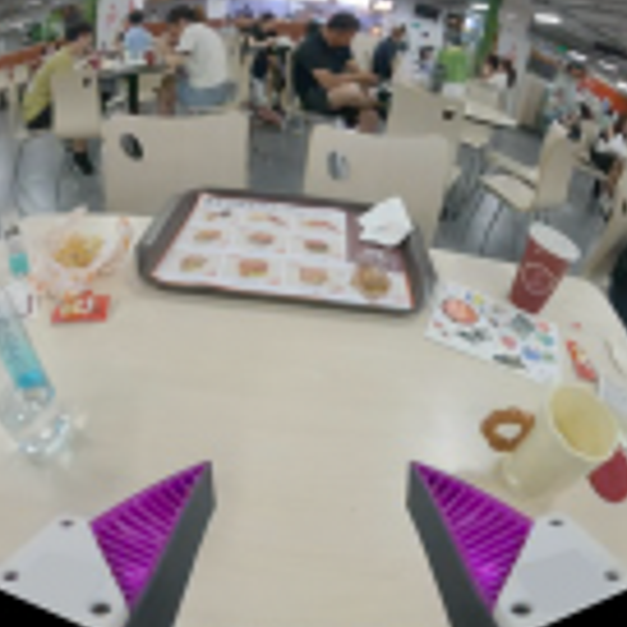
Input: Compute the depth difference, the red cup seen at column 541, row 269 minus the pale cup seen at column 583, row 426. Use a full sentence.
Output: The front-to-back separation from the pale cup seen at column 583, row 426 back to the red cup seen at column 541, row 269 is 19.3 cm.
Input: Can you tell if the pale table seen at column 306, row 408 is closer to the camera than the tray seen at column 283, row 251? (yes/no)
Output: yes
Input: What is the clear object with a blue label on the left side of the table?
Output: A plastic bottle
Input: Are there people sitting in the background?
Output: Yes, several people
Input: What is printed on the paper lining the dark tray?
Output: It shows rows of small food pictures on a white background.
